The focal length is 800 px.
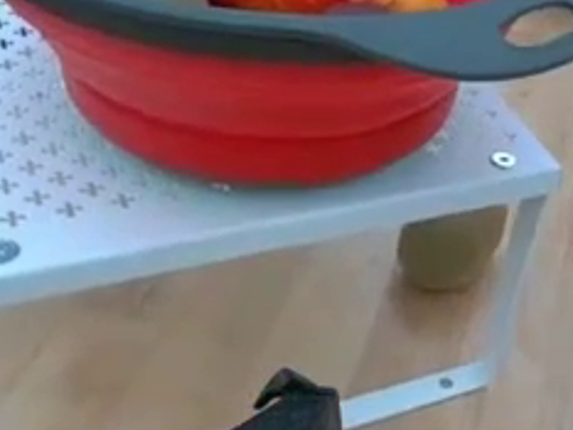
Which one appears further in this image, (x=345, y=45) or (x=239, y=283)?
(x=239, y=283)

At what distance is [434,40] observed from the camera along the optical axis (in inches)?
7.63

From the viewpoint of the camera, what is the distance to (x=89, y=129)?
11.73 inches

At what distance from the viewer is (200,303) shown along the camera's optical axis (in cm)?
42.1

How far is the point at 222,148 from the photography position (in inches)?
9.88

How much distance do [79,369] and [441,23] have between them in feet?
0.854

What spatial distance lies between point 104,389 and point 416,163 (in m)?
0.186

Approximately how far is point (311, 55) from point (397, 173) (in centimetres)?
9.2

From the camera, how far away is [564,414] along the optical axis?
36.8cm

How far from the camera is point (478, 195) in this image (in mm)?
287

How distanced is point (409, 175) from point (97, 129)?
104 mm

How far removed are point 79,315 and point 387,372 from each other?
0.498ft

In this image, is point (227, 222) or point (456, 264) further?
point (456, 264)

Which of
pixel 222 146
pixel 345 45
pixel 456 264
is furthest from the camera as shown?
pixel 456 264

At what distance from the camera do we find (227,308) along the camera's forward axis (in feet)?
1.372

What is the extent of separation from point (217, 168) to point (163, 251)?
3.0 centimetres

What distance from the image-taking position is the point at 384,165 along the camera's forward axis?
28.4 cm

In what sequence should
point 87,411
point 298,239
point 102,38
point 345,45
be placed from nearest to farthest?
point 345,45
point 102,38
point 298,239
point 87,411

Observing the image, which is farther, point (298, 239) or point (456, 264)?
point (456, 264)

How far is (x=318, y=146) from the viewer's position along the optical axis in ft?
0.822

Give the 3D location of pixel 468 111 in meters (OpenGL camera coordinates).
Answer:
(0.073, 0.042, -0.317)

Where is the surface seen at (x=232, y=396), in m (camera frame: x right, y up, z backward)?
(-0.024, -0.084, -0.377)

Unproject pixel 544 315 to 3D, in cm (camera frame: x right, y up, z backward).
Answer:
(14.1, -5.5, -41.7)
